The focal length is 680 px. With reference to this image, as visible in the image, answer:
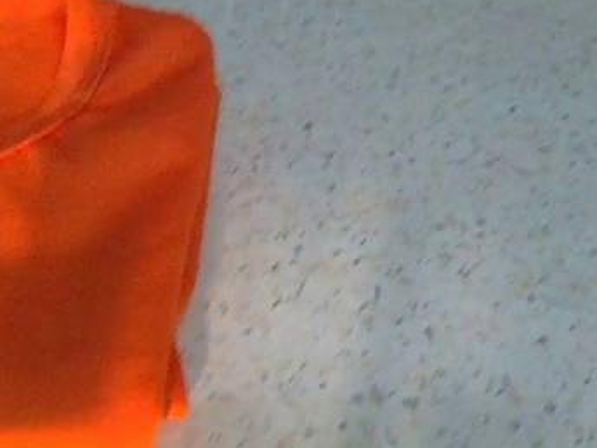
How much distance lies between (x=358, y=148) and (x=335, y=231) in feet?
0.15

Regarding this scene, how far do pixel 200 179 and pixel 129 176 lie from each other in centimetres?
2.0

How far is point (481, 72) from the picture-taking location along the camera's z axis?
0.31 meters

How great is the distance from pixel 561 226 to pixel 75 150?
16.7cm

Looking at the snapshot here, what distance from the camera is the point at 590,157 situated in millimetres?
277

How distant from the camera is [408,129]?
269 millimetres

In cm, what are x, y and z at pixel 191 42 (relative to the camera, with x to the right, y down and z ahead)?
(-3.5, -5.8, 22.3)

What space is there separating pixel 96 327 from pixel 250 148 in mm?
109

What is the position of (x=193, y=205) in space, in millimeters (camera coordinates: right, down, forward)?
(-29, -5, 186)

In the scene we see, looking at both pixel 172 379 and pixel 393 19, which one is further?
pixel 393 19

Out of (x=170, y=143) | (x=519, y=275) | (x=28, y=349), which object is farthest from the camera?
(x=519, y=275)

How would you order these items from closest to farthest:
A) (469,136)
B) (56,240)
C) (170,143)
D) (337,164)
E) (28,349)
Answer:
(28,349), (56,240), (170,143), (337,164), (469,136)

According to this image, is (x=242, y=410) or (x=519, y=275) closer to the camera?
(x=242, y=410)

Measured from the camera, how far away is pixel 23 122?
0.640 ft

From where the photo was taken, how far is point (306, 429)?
0.566 ft

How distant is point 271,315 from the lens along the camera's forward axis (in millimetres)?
196

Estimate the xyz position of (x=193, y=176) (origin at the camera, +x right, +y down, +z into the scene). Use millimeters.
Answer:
(-30, -13, 191)

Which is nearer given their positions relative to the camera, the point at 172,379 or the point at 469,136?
the point at 172,379

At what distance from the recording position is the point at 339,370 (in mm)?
187

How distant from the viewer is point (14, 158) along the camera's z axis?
0.602ft

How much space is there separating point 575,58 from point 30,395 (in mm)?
291

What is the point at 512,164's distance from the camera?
0.27 meters

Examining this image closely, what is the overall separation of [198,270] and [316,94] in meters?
0.10
